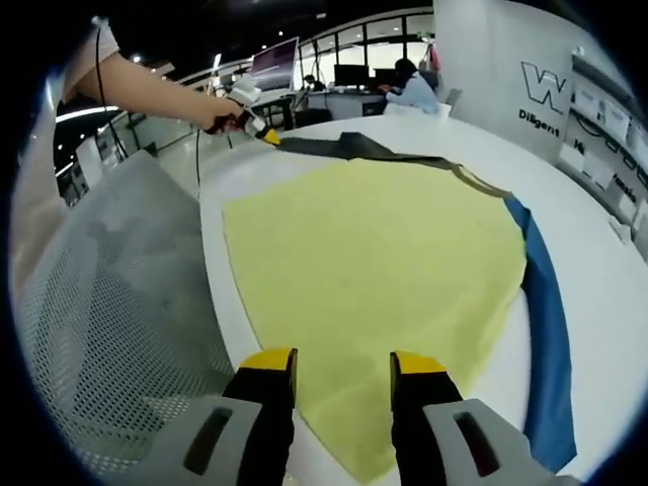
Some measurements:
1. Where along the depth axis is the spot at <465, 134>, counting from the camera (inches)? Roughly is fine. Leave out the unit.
24
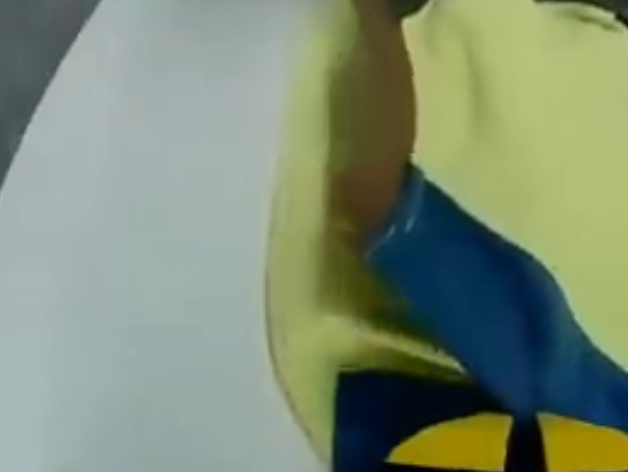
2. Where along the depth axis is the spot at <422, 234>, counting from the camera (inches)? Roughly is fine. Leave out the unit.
5
